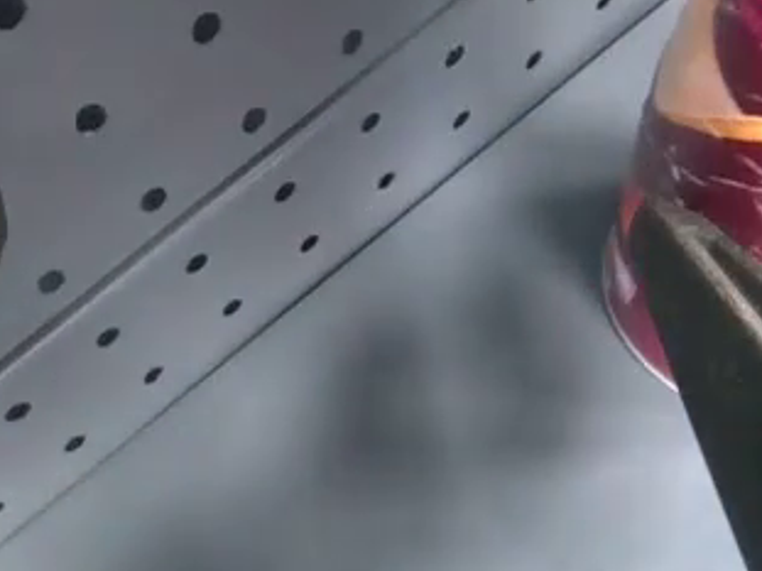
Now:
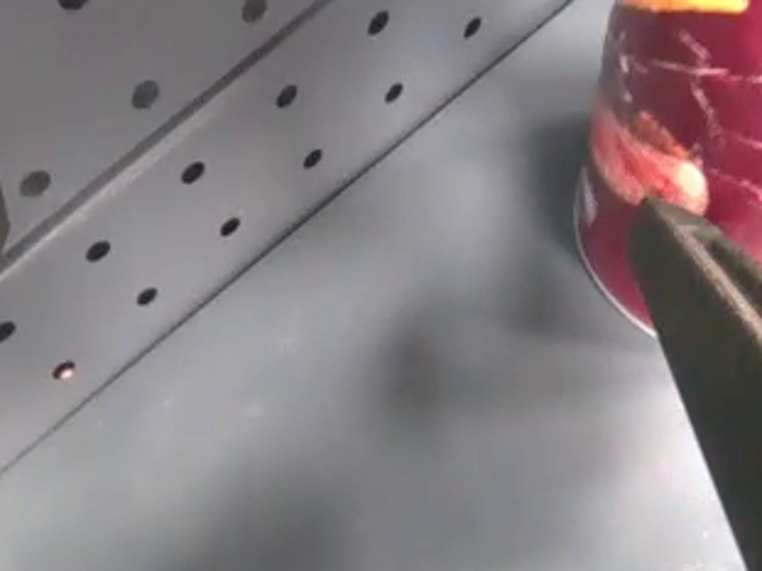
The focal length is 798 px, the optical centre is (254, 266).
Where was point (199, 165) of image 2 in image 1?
[202, 256]
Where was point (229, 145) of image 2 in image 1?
[233, 238]
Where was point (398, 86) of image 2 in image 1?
[391, 175]
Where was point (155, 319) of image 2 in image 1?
[159, 397]
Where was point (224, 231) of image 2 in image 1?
[226, 311]
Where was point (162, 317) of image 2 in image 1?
[166, 393]
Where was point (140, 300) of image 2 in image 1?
[146, 379]
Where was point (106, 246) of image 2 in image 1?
[115, 331]
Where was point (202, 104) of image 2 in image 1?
[211, 197]
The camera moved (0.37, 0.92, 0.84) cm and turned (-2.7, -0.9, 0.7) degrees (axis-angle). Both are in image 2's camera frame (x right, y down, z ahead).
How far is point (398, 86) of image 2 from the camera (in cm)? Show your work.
In image 1: (391, 175)
Lens distortion: small
Corrected for the turn = (391, 175) rotated by (2.7, 0.9, -0.7) degrees = (404, 135)
Disparity in y = 135 − 86 = 49 px
Pixels from centre = 135 − 266 = -131 px
Depth = (focal length × move down − pixels from centre × move ahead) ÷ disparity = (798 × 0.92 − (-131) × 0.84) ÷ 49 = (734.16 − (-110.04)) ÷ 49 = 844.2 ÷ 49 = 17.2 cm
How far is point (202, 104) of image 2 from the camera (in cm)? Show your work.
In image 1: (211, 197)
Lens distortion: small
Corrected for the turn = (211, 197) rotated by (2.7, 0.9, -0.7) degrees = (222, 159)
Disparity in y = 159 − 104 = 55 px
Pixels from centre = 159 − 266 = -107 px
Depth = (focal length × move down − pixels from centre × move ahead) ÷ disparity = (798 × 0.92 − (-107) × 0.84) ÷ 55 = (734.16 − (-89.88)) ÷ 55 = 824.04 ÷ 55 = 15.0 cm
